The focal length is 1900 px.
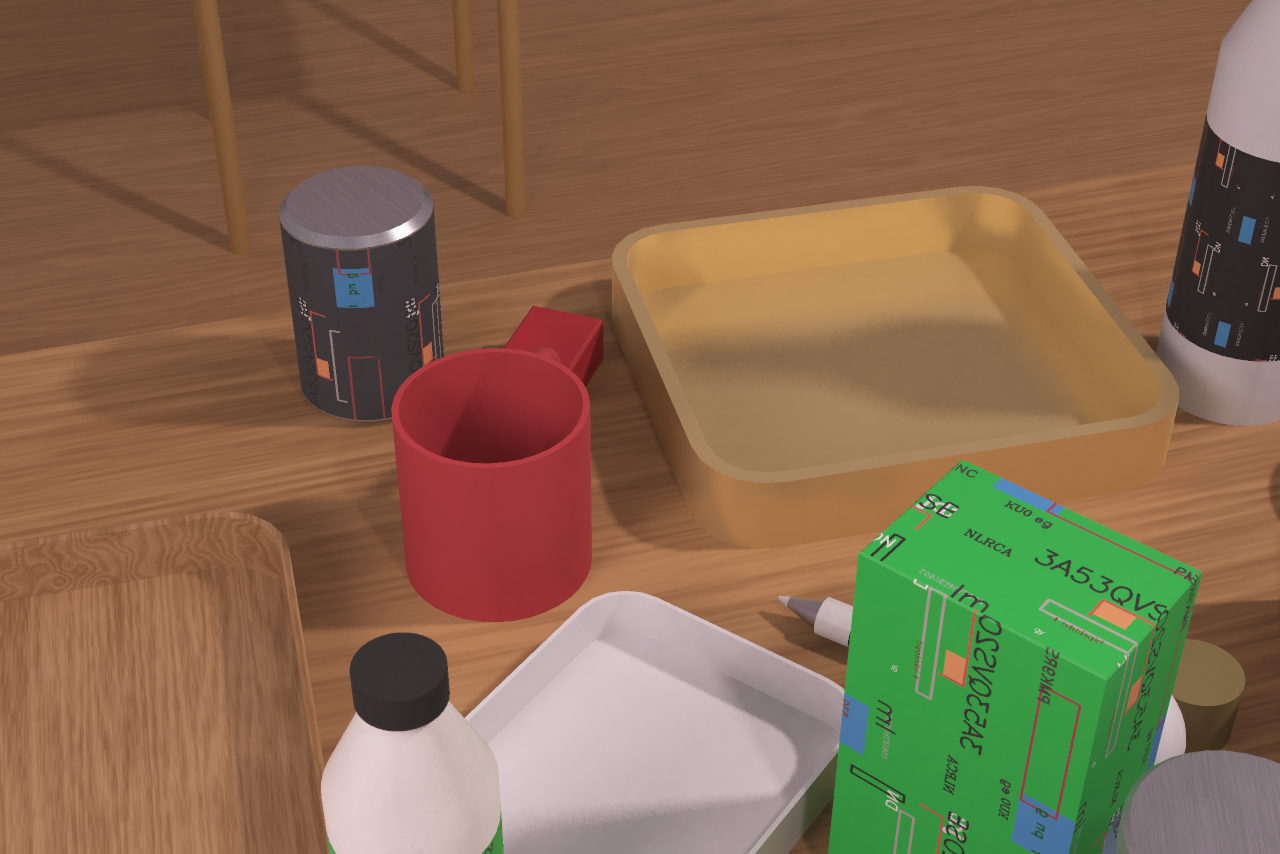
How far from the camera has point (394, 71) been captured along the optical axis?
9.797ft

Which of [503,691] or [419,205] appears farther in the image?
[419,205]

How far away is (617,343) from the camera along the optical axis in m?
1.01

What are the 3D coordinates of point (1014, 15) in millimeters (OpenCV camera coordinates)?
(622, -684, 3156)

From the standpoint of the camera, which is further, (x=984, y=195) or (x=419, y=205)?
(x=984, y=195)

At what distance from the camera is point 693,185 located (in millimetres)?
2715

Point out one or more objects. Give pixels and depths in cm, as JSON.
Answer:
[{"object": "tray", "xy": [658, 738], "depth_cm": 78.4}]

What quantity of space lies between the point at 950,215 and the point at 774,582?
299mm

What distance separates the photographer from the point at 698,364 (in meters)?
0.99

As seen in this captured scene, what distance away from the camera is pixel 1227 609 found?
2.793 feet

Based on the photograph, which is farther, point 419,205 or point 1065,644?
point 419,205

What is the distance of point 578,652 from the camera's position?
822 millimetres

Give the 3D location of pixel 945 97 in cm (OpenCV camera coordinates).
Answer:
(47.1, -50.8, 292.8)

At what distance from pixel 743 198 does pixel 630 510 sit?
5.992 ft

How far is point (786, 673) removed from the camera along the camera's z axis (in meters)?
0.79

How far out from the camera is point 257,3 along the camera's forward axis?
3.18m

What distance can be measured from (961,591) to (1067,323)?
43.7 cm

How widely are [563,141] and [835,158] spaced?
1.318ft
